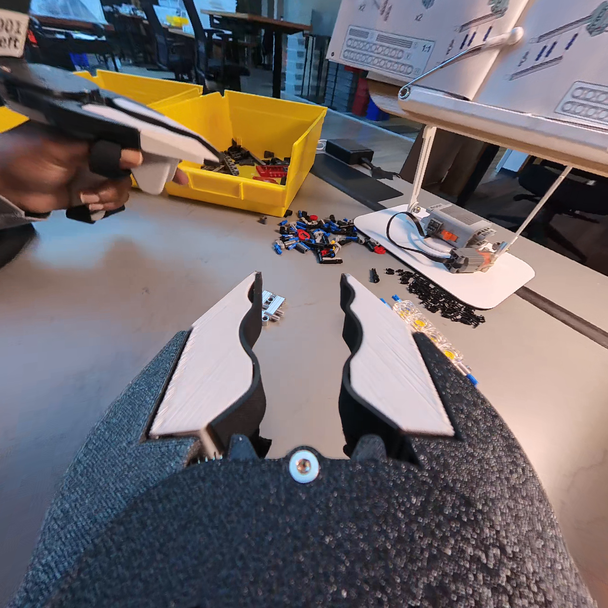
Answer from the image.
With point [496, 76] set to zero depth, point [433, 169] sits at 204.3 cm.
The estimated depth of point [499, 278] from the camera is 33.0 cm.
The z-distance from the camera to point [595, 454] is 19.0 cm.
Going straight from point [595, 454] to point [539, 11] covers 35.3 cm.
The depth of point [592, 383] is 23.5 cm.
Point [366, 456] is at a depth of 5.7 cm.
Point [539, 11] sits 20.9 cm from the camera.
